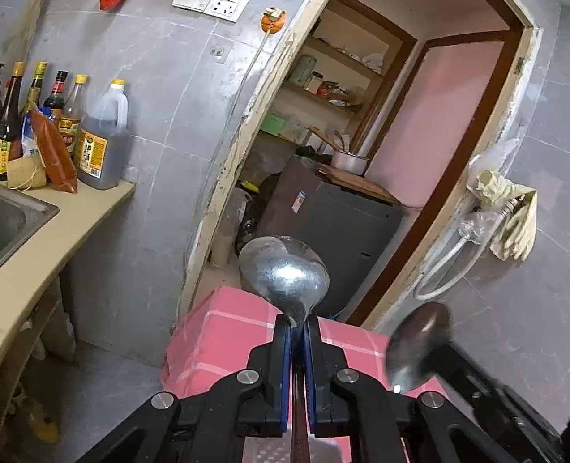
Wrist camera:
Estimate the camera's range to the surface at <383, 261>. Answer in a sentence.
From where the picture was taken, the surface at <383, 261> is about 1.30 m away.
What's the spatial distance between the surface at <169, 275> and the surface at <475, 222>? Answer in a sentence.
Measured in 3D, the distance from the surface at <169, 275> to the surface at <475, 222> is 0.96 m.
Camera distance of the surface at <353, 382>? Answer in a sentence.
The distance from the camera to the surface at <353, 382> comes out to 0.07 m.
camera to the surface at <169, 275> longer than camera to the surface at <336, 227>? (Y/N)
N
